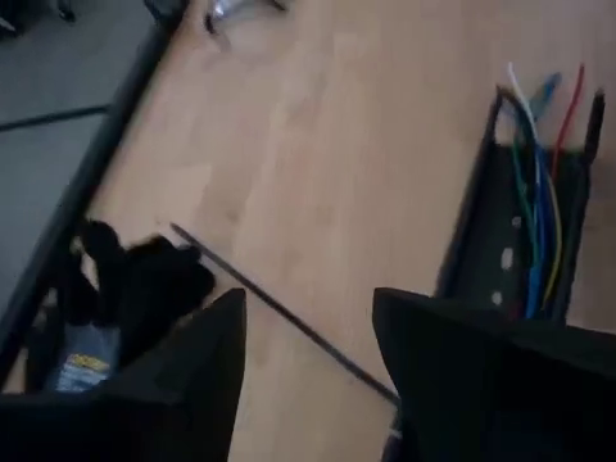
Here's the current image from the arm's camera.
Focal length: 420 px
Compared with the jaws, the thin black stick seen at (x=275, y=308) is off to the left.
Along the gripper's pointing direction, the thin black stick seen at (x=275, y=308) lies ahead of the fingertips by 14.0 cm.
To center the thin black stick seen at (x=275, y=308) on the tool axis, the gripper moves 1.2 cm to the left and 8.1 cm down.
